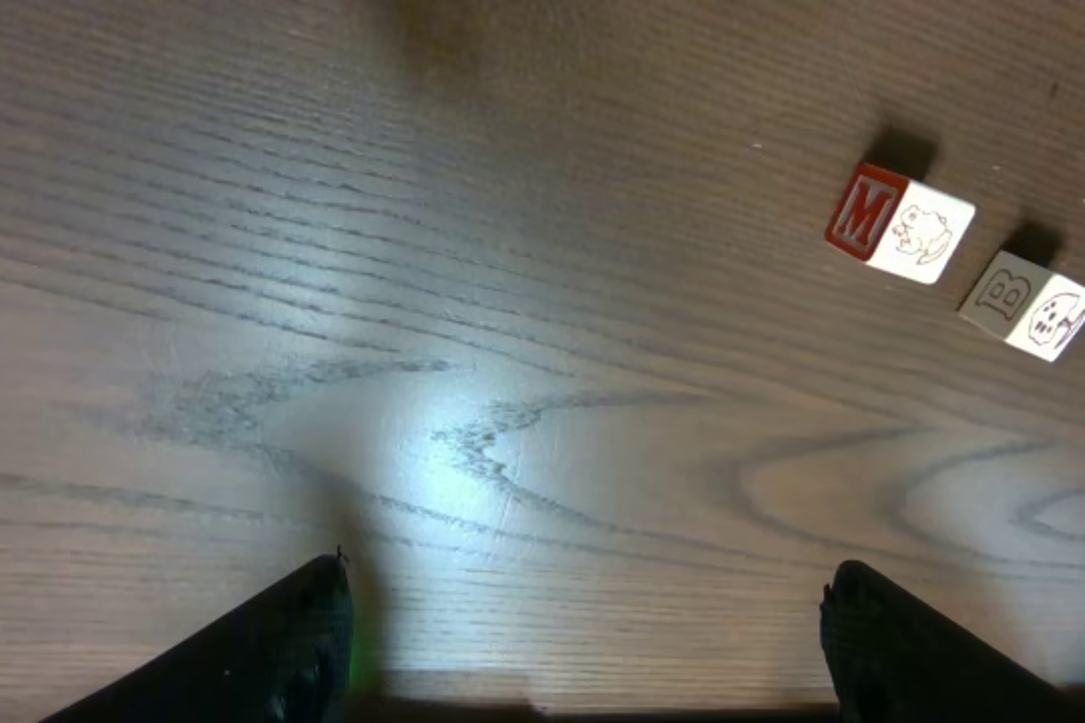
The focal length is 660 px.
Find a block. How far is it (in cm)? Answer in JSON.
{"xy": [899, 223], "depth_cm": 21.3}
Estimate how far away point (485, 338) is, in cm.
23.2
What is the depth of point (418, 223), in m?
0.209
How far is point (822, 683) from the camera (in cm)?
38.2
